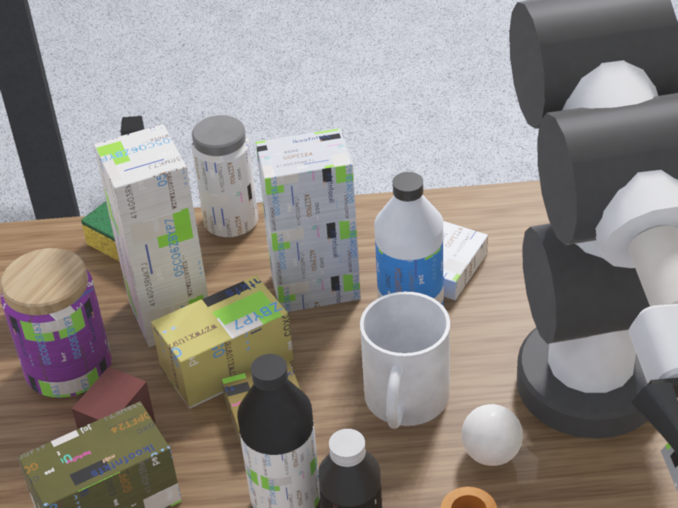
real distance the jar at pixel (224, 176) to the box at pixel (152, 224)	17 cm
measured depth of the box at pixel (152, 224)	128 cm
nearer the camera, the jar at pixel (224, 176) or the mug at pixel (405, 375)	the mug
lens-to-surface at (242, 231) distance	149 cm
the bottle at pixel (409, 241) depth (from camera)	129 cm
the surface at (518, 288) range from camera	141 cm
